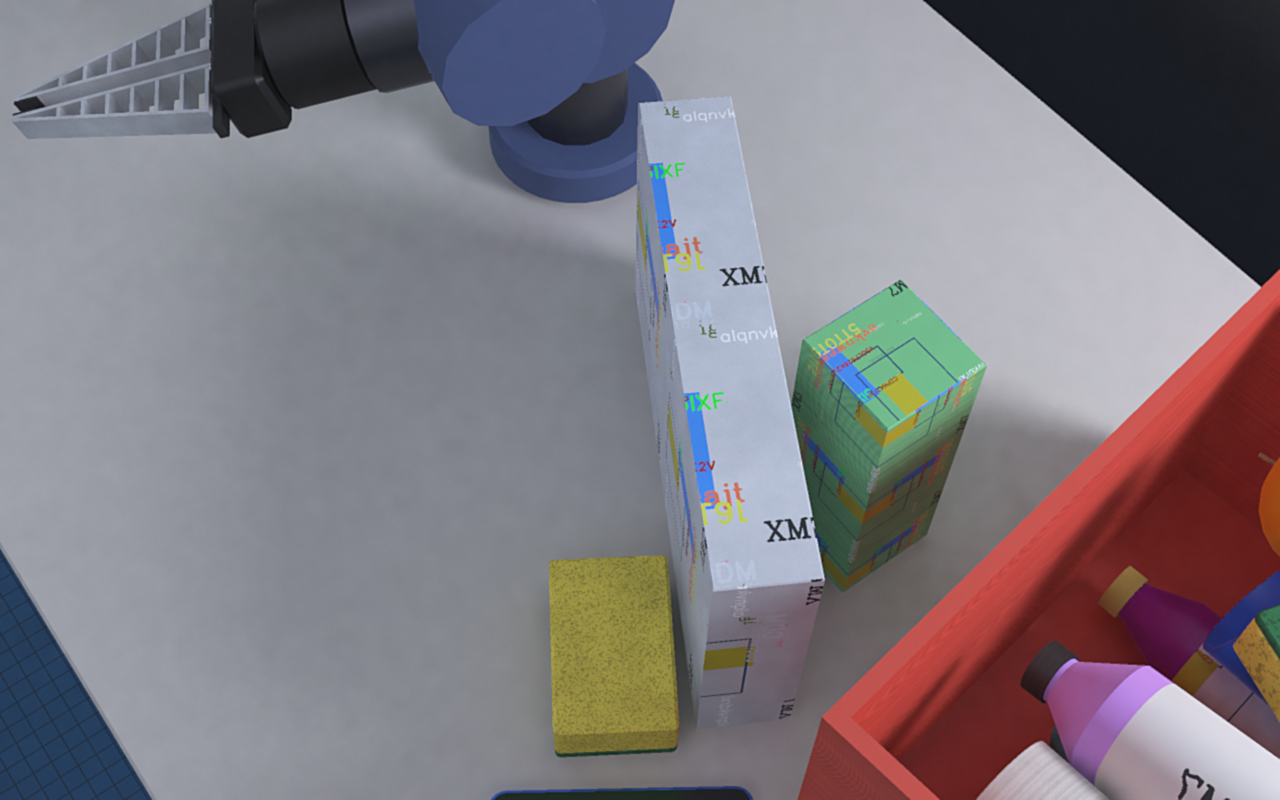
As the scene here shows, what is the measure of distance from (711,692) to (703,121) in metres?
0.331

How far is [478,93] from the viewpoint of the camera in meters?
0.865

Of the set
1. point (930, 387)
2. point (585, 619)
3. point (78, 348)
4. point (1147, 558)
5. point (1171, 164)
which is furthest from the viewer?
point (1171, 164)

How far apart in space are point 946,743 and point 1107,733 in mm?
179

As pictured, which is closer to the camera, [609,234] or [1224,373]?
[1224,373]

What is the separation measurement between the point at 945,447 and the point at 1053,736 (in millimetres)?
168

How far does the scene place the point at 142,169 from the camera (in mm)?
1156

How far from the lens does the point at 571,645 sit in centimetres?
92.0

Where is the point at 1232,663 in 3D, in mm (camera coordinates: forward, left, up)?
(851, -317, -141)

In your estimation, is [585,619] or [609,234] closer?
[585,619]

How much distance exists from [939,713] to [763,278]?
27.3 cm

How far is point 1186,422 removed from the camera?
2.929 ft

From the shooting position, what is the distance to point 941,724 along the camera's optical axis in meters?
0.935

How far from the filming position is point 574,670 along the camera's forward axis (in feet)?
2.991

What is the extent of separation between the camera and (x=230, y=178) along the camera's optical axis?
1153 millimetres

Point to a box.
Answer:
(879,427)

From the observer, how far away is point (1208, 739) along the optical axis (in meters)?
0.745

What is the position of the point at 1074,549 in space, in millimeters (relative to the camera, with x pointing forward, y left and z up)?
(892, -243, -84)
